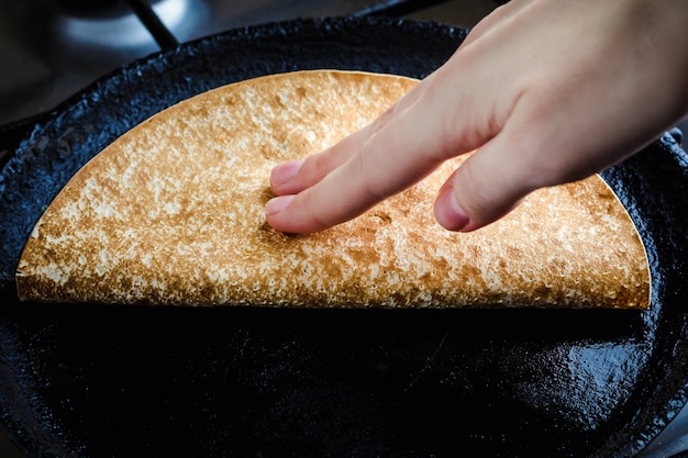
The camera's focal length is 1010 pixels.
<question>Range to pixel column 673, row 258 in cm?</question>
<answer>Roughly 42.4 cm.</answer>
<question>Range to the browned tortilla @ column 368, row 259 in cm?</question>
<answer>Roughly 39.1 cm.</answer>
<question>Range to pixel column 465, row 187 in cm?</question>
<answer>Roughly 30.5 cm.</answer>
